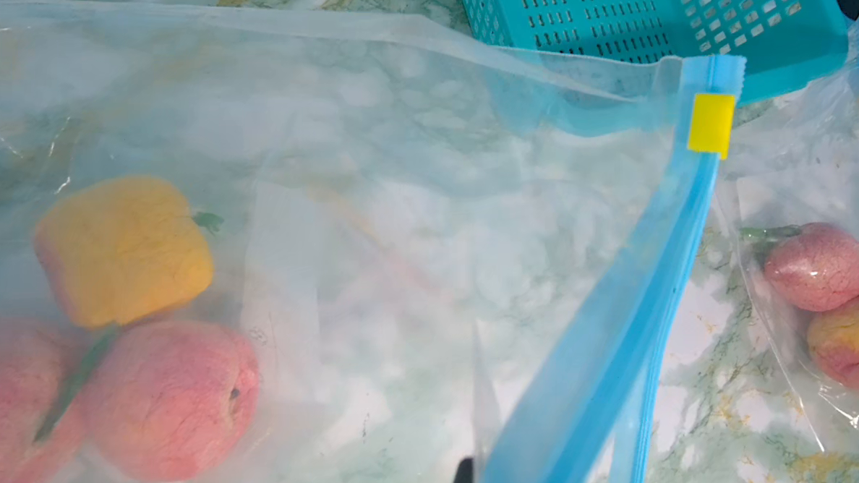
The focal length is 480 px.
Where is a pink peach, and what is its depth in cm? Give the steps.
Location: (170, 393)
Endpoints: (106, 353), (237, 440)
Size in the image = sqrt((237 - 106)**2 + (440 - 353)**2) = 157 px
Actual size ~ 6.9 cm
Depth = focal length * actual size / size in the image = 480 * 6.9 / 157 = 21.1 cm
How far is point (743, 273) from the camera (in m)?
0.397
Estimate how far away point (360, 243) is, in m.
0.298
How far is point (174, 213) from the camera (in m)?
0.258
